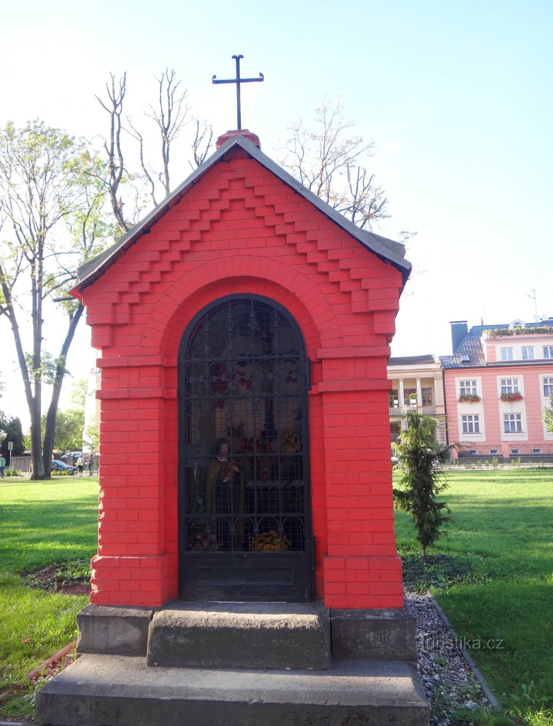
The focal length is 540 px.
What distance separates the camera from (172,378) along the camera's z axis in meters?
5.20

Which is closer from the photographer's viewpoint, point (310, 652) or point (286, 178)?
point (310, 652)

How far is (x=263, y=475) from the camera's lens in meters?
5.30

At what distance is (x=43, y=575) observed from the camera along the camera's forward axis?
8.09 metres

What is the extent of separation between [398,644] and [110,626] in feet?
7.99

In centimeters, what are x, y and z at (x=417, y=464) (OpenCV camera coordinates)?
(225, 163, 859)

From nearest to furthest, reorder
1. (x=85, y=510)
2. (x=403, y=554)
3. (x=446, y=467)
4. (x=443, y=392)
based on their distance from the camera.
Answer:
1. (x=403, y=554)
2. (x=85, y=510)
3. (x=446, y=467)
4. (x=443, y=392)

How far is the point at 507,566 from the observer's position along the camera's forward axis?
26.3 ft

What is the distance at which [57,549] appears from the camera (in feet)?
30.9

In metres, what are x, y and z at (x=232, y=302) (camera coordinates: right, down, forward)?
(-0.44, -0.60, 5.32)

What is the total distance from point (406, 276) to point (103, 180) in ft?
48.3

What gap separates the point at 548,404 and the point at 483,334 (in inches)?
283

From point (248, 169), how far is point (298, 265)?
3.57 ft

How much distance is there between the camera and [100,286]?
5219mm

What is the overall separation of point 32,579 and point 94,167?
16.8m

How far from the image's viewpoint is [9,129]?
22.0 meters

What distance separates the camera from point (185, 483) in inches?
199

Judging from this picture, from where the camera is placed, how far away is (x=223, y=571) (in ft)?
16.2

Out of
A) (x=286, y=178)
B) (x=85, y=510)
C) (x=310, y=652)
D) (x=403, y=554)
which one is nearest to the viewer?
(x=310, y=652)

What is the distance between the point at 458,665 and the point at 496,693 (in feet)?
1.86

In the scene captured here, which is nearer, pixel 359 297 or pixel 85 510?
pixel 359 297

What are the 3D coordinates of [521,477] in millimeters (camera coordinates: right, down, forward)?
(10466, 4894, 22906)
